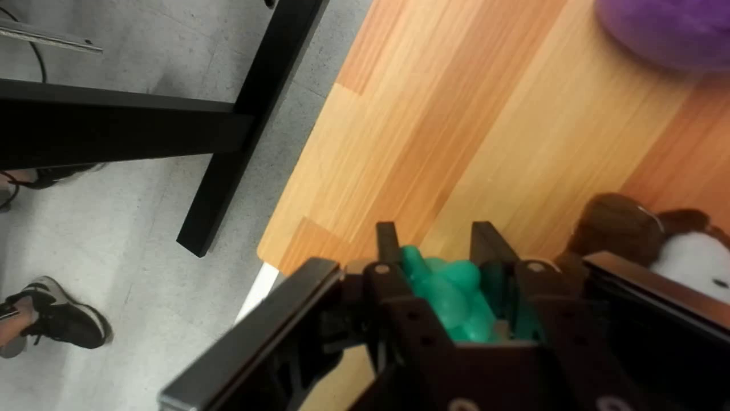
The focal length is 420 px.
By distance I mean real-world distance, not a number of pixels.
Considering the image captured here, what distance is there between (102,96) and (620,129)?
0.56 m

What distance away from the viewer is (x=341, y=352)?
0.331 feet

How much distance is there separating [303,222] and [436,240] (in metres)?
0.10

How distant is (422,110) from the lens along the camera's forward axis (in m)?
0.21

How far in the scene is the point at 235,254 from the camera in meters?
0.93

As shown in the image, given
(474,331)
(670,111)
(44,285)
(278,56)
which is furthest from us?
(44,285)

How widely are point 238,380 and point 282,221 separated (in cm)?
15.9

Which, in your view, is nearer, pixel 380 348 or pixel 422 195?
pixel 380 348

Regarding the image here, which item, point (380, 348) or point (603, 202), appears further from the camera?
point (603, 202)

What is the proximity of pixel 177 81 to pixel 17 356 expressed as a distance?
3.087 feet

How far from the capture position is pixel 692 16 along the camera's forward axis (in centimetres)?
13.2

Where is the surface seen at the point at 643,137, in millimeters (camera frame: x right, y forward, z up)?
(122, 184, 30)

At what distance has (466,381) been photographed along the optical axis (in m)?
0.07

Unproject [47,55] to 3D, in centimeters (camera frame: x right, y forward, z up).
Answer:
(-73.9, 97.4, 35.1)

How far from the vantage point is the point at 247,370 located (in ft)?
0.28

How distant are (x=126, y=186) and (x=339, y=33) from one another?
1.997 feet

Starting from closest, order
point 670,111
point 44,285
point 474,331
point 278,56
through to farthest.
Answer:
point 474,331 < point 670,111 < point 278,56 < point 44,285

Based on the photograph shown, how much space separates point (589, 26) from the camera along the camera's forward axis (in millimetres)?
182

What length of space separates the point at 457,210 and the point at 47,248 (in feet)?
4.04

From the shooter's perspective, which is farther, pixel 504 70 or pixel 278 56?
pixel 278 56

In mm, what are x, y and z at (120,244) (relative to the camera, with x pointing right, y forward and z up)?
(-590, 1009, -90)

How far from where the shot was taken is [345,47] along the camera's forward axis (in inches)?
31.26

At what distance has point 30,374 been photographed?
1.17 metres
